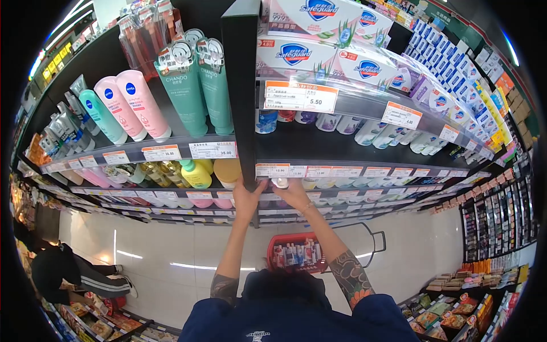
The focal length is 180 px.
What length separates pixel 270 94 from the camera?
0.197m

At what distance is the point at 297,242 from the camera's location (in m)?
1.294

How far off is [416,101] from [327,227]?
1.214 feet

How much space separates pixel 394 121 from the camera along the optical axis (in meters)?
0.231

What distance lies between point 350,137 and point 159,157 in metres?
0.491

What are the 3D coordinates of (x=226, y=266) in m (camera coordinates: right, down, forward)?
(-0.129, 0.222, 0.400)

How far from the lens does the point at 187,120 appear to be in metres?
0.255

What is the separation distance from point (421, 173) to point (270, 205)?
696mm

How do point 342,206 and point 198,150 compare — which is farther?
point 342,206

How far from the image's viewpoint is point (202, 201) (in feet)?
2.544

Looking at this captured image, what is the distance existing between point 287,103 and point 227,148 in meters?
0.157

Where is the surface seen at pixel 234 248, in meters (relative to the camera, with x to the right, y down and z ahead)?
(-0.109, 0.175, 0.419)

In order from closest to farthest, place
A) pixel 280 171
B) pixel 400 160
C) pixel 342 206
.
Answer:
pixel 280 171, pixel 400 160, pixel 342 206

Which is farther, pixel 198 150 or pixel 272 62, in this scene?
pixel 198 150

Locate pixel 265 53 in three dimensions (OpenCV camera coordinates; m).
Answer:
(-0.013, -0.140, 0.155)

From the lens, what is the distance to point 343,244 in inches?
16.15

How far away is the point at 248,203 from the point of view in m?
0.460

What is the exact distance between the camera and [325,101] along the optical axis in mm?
208

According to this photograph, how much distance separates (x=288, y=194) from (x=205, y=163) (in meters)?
0.275

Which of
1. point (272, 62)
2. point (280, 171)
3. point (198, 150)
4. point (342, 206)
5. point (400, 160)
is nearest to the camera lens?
point (272, 62)

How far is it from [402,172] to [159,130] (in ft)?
2.168

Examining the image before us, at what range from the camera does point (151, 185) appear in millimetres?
545

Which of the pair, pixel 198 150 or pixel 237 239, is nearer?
pixel 198 150
